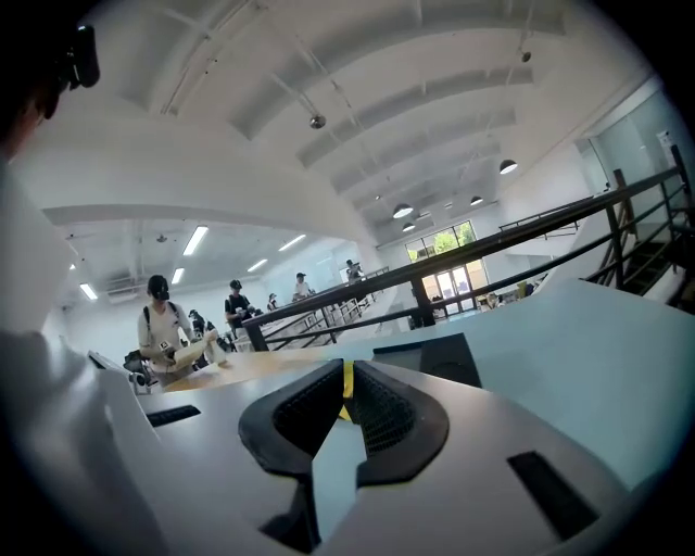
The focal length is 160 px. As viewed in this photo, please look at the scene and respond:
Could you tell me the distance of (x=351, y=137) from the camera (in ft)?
9.469

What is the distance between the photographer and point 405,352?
41.2 centimetres

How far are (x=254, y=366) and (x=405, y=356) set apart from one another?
993 millimetres

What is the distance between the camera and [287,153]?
9.443 feet

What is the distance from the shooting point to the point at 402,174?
4.511 m

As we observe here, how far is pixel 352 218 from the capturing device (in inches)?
217.23

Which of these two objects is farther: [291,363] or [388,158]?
[388,158]

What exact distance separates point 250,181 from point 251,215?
0.602 metres

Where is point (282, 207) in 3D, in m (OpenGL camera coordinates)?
(-1.038, 1.214, -2.465)

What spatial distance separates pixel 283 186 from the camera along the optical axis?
262.6cm

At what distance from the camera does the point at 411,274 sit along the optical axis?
767mm

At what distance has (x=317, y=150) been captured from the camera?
3.110m

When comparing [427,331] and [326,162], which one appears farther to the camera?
[326,162]

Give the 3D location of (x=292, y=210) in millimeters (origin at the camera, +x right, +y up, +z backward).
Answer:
(-942, 1264, -2682)

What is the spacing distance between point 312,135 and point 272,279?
5.187 metres

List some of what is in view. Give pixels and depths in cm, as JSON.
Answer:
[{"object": "black box", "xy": [441, 357], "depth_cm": 31.6}]

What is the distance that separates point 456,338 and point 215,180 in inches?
97.43
